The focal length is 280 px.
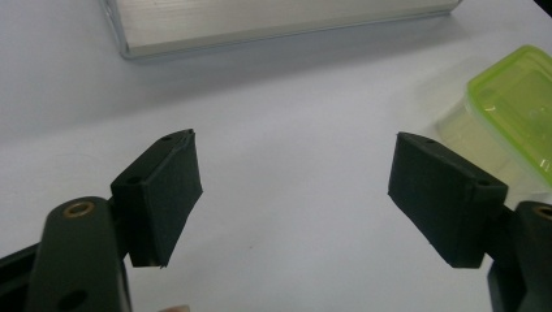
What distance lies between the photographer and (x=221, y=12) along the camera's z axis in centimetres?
23.2

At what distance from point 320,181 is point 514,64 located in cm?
21.6

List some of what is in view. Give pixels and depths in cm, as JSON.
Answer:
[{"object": "box", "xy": [520, 103], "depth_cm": 23.8}]

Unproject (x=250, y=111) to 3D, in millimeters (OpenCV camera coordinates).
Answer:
(-18, -34, 214)

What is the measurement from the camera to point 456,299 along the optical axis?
192 millimetres

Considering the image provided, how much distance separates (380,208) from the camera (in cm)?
20.8

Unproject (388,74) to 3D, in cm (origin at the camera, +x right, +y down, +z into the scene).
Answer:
(11.4, -8.1, 28.1)

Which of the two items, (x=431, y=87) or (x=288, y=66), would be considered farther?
(x=431, y=87)

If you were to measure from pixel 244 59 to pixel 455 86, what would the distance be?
0.232m

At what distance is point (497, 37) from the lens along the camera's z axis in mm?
378

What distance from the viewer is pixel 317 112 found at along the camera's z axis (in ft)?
0.764

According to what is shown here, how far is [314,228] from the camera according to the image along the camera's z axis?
18.6cm

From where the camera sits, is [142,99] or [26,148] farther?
[142,99]

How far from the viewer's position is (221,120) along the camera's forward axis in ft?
0.669

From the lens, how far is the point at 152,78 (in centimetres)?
20.3

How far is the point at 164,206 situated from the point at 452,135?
0.905 feet

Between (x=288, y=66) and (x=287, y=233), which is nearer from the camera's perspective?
(x=287, y=233)

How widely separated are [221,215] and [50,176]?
0.321 feet
